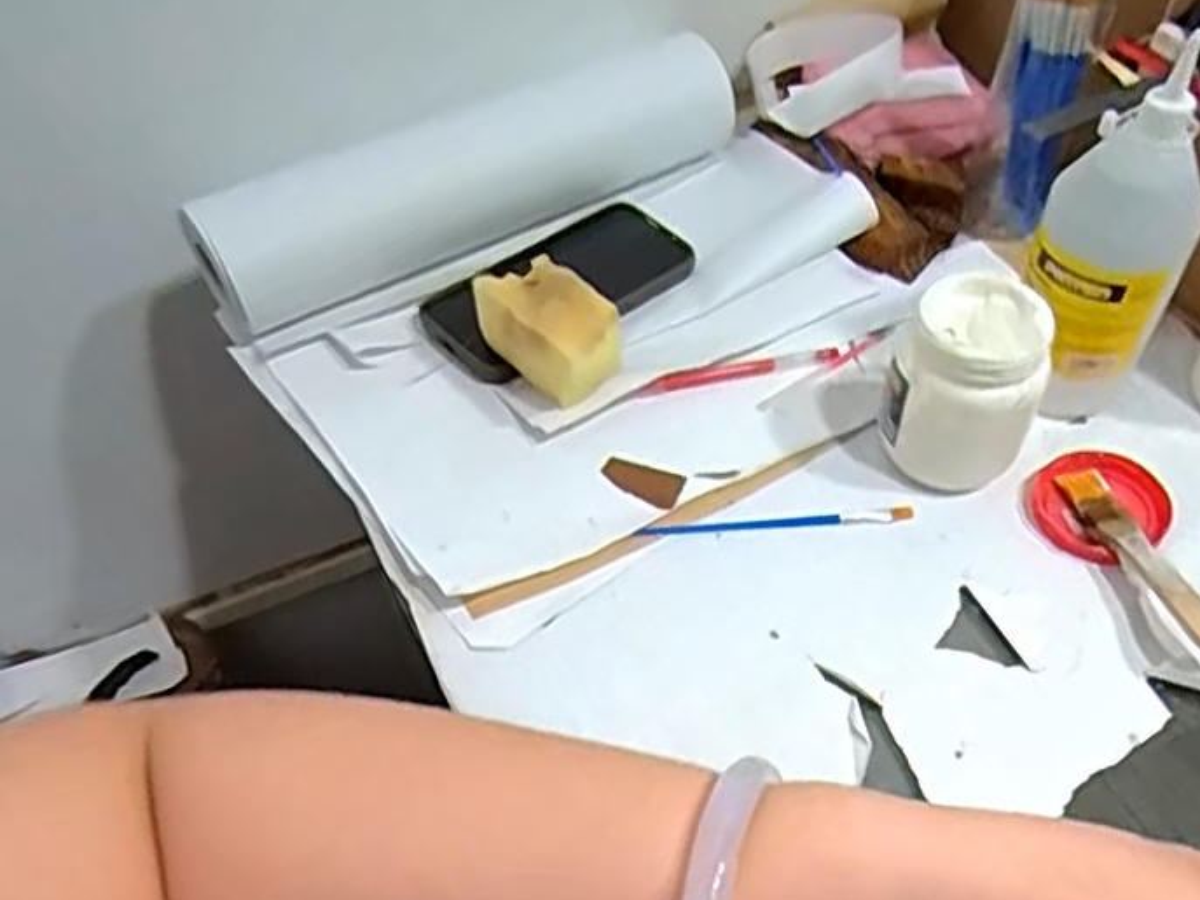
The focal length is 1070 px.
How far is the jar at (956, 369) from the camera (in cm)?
55.6
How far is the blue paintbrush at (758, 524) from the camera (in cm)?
55.8
